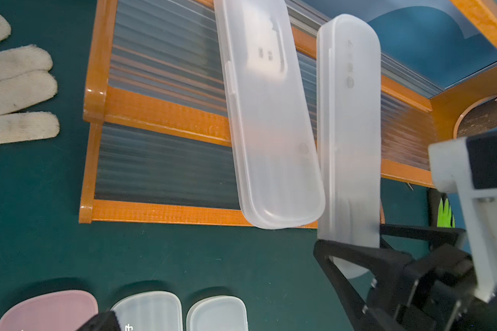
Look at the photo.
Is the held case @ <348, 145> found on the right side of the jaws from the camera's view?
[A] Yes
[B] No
[A] Yes
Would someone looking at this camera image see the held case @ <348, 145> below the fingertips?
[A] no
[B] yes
[A] no
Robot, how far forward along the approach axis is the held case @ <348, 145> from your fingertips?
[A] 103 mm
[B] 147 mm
[B] 147 mm
